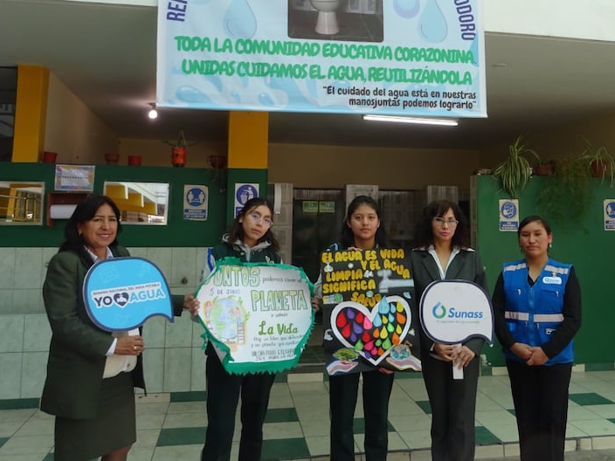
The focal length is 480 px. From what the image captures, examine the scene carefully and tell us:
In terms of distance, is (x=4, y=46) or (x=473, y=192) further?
(x=473, y=192)

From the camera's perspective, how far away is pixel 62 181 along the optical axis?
14.6 ft

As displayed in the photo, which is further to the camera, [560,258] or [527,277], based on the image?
[560,258]

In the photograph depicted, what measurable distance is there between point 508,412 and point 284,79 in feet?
9.70

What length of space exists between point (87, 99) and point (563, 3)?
4929 mm

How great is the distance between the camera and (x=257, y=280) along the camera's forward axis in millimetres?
2215

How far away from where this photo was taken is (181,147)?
481 cm

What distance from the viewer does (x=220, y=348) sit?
2115 mm

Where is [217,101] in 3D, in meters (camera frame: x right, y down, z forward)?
(-0.52, -0.75, 2.87)

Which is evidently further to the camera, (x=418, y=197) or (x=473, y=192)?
(x=418, y=197)

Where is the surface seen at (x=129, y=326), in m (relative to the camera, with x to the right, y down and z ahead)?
(-0.68, 0.37, 1.93)

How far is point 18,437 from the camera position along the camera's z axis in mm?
3395

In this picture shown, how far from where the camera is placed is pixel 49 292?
6.31 ft

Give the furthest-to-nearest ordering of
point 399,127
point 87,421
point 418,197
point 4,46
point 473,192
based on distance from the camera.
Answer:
point 418,197, point 399,127, point 473,192, point 4,46, point 87,421

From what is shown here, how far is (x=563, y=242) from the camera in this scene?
15.6 ft

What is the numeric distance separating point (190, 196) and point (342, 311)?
2876mm

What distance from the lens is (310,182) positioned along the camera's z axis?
8054 mm

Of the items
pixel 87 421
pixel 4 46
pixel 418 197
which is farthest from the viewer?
pixel 418 197

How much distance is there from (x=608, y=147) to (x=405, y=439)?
462 centimetres

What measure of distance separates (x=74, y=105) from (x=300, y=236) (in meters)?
3.33

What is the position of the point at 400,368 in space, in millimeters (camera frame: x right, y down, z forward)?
(413, 612, 2097)

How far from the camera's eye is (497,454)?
2998mm

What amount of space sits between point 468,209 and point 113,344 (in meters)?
5.99
